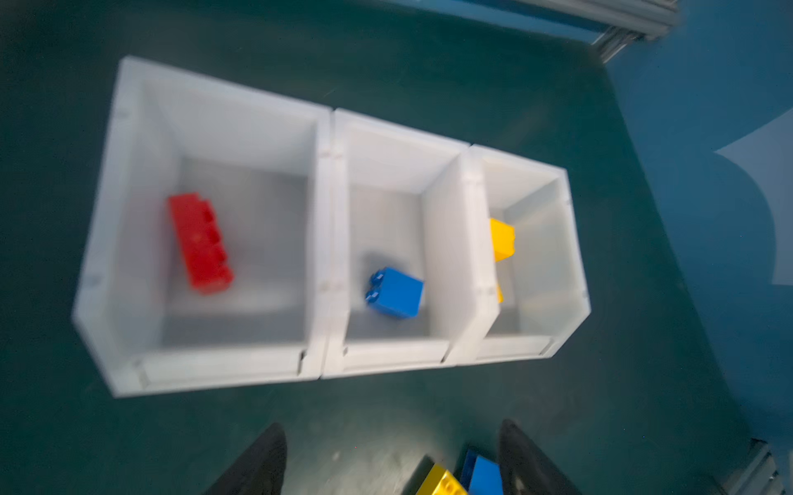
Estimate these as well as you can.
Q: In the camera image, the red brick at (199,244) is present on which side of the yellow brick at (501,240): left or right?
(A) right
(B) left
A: (B) left
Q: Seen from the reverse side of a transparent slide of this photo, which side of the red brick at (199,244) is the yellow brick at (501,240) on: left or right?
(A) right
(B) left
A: (B) left
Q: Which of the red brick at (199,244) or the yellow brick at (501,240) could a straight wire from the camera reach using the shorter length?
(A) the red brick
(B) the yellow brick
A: (A) the red brick
